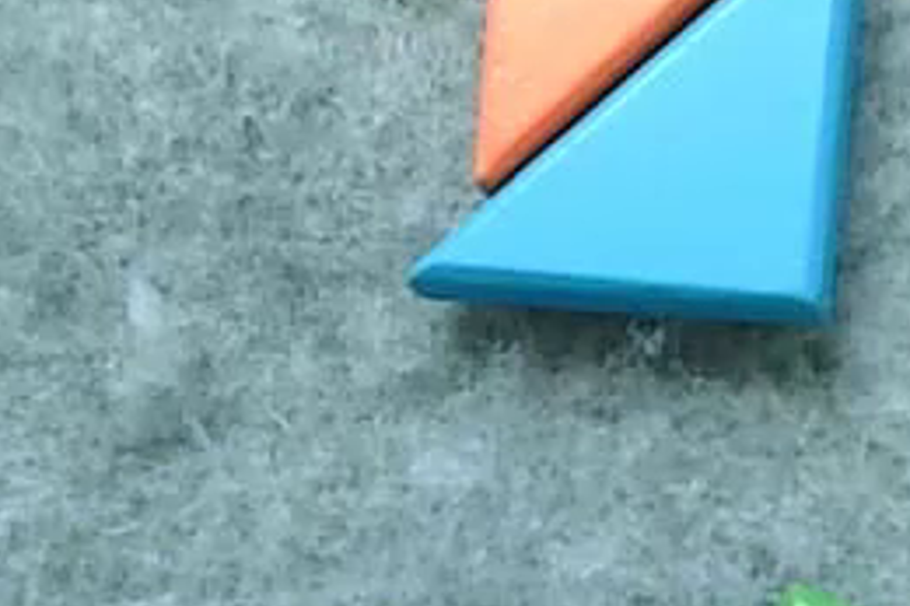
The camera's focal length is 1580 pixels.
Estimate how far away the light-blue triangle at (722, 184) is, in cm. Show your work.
Physical size ≈ 2.5 cm
Edges: (628, 77), (831, 309)
Apparent size = √((831 - 628)² + (309 - 77)²) = 308 px
Depth = focal length × physical size / apparent size = 1580 × 2.5 / 308 = 12.8 cm
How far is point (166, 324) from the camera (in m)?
0.14
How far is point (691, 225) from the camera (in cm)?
12.5
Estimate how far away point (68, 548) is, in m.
0.14
